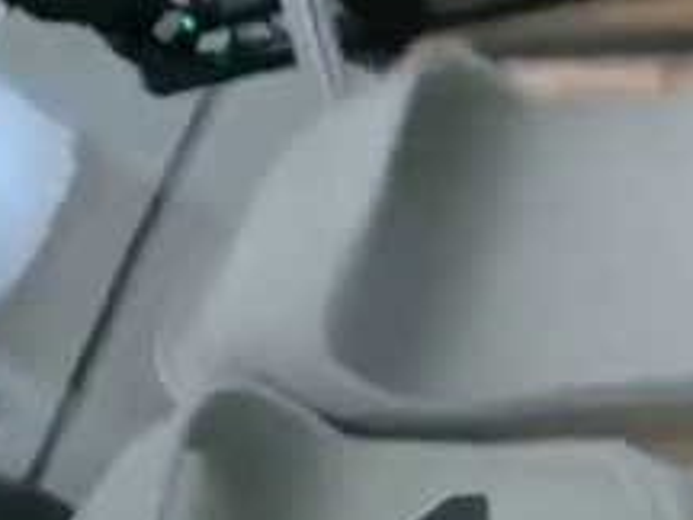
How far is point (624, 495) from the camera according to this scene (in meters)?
0.21

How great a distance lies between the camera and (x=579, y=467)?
0.726 feet

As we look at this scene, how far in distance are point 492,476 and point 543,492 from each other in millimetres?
16

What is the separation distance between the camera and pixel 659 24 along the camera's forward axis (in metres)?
0.53

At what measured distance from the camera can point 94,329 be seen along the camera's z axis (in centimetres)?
271.7

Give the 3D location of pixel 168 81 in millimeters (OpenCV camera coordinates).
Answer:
(-133, -138, 879)

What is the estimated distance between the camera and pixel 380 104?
29.7 cm

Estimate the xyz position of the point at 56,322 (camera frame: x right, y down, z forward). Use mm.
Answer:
(-719, 169, 2864)

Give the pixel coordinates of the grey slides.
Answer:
(607, 248)

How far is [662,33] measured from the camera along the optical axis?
52.9 centimetres

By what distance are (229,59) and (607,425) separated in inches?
25.46

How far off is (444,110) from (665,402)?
0.11 m

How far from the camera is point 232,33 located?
84.5 centimetres

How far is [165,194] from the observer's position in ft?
9.29
